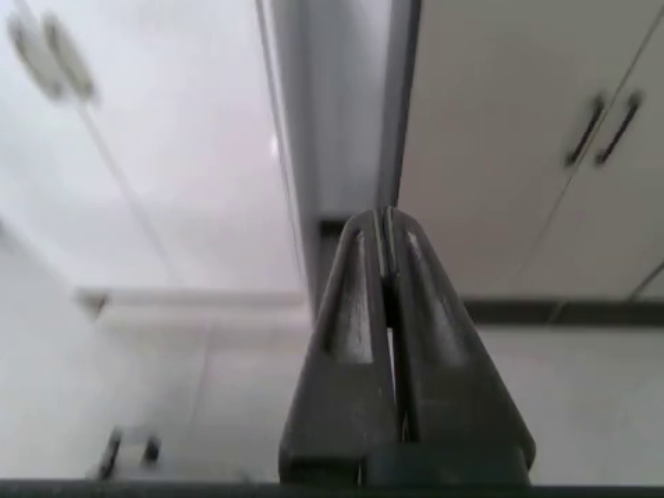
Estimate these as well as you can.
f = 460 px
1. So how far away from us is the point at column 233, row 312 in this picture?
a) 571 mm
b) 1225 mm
b) 1225 mm
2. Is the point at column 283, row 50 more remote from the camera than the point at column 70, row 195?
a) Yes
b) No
b) No
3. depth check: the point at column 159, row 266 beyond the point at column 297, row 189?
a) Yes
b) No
a) Yes
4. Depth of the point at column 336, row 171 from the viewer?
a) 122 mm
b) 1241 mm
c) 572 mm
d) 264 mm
b) 1241 mm
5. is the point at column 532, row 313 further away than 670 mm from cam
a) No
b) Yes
b) Yes
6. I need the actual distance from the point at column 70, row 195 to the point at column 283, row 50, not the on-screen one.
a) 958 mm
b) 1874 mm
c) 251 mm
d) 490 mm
d) 490 mm
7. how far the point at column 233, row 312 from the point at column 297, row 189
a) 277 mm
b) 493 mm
b) 493 mm
